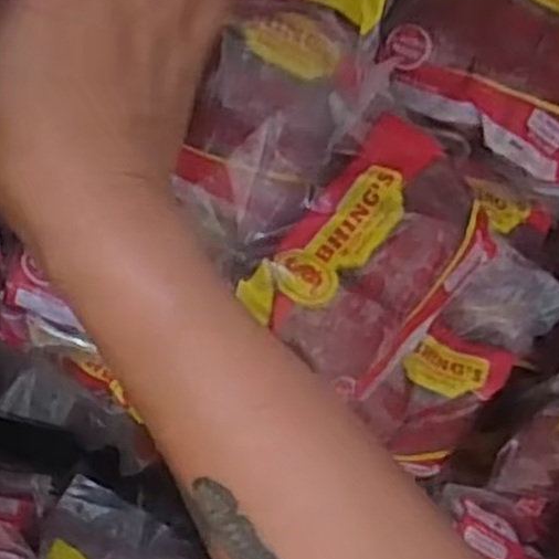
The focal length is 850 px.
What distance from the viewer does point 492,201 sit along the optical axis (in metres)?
0.47

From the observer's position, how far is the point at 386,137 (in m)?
0.40

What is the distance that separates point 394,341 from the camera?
0.41m

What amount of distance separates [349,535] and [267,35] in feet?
0.76

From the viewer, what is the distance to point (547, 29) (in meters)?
0.45

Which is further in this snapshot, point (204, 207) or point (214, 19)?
point (204, 207)

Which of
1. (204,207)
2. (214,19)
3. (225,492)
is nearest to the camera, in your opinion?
(225,492)

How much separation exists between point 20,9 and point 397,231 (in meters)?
0.19

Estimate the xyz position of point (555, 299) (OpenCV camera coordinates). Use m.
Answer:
(0.147, 0.013, 0.478)

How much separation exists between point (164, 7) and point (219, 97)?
91mm

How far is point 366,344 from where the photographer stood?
1.322ft

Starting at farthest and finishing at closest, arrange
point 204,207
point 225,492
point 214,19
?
1. point 204,207
2. point 214,19
3. point 225,492

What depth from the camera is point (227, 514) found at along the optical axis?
0.845 ft

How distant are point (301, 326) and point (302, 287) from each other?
0.056 ft

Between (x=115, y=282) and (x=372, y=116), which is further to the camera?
(x=372, y=116)

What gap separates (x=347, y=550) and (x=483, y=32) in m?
0.29

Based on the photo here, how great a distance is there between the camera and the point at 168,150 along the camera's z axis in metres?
0.32

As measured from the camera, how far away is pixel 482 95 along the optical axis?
444mm

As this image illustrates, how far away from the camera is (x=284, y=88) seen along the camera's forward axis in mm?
385

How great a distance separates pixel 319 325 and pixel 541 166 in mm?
155

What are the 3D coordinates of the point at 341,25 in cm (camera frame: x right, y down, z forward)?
(2.5, -10.7, 39.1)

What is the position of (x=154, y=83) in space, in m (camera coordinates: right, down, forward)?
(-0.043, -0.066, 0.299)

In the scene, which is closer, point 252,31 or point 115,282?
point 115,282
